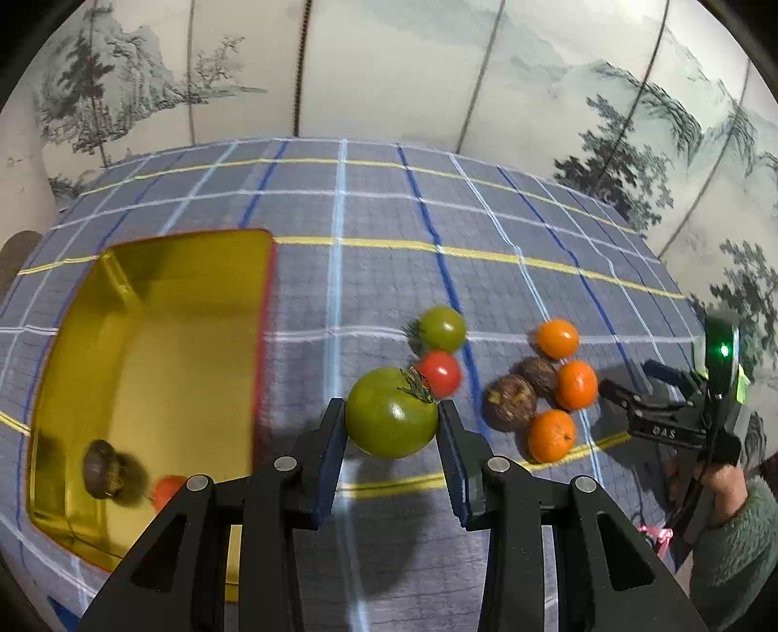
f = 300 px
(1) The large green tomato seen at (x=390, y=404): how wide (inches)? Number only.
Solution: 1.3
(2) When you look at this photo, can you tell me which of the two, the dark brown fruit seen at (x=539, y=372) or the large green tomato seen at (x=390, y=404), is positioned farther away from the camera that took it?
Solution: dark brown fruit
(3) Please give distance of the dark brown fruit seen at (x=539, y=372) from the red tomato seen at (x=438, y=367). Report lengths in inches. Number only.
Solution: 3.3
